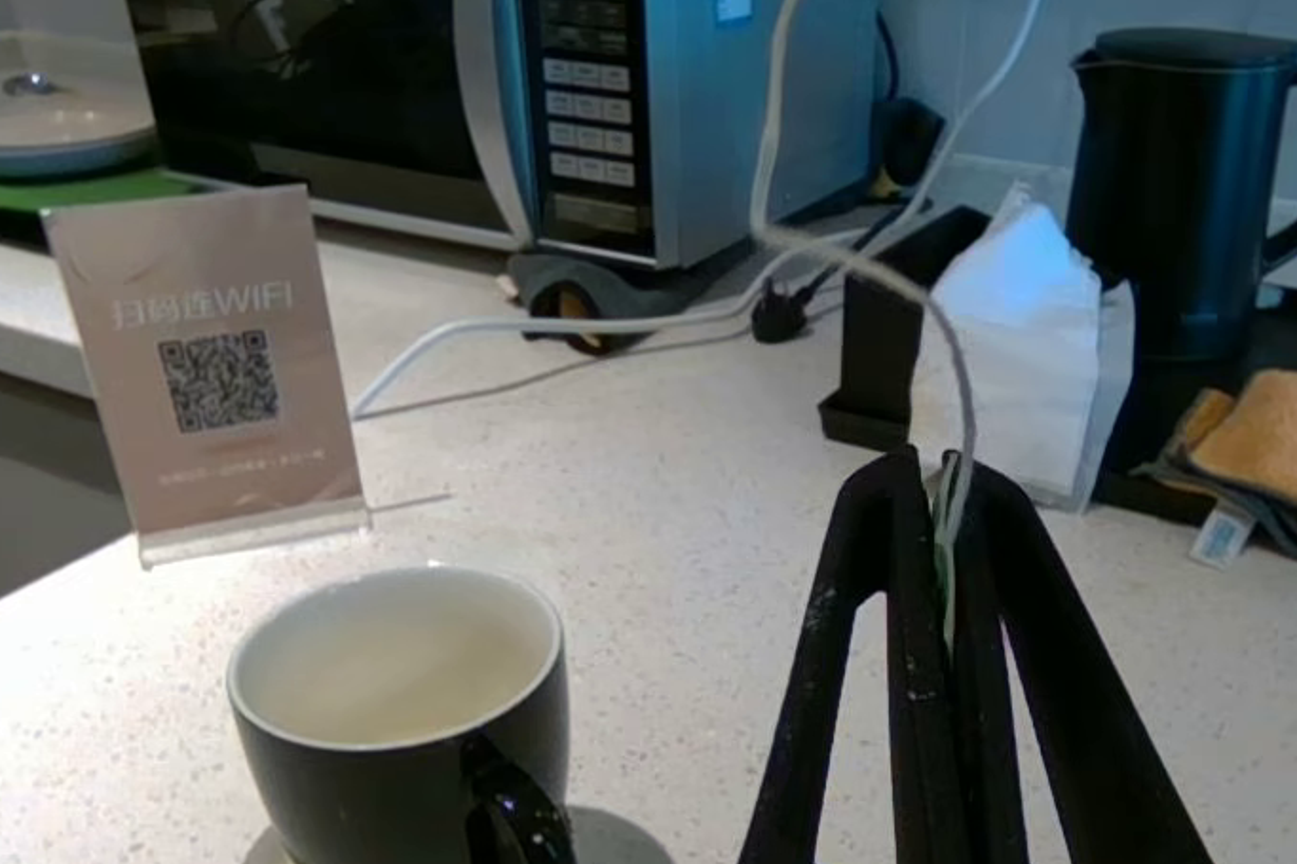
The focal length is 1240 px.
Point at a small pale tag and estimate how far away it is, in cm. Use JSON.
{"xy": [192, 280], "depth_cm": 51.5}
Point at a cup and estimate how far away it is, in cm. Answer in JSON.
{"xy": [395, 682], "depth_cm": 38.2}
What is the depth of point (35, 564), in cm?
97.4
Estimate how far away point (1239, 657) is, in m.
0.52
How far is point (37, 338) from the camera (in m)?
0.79
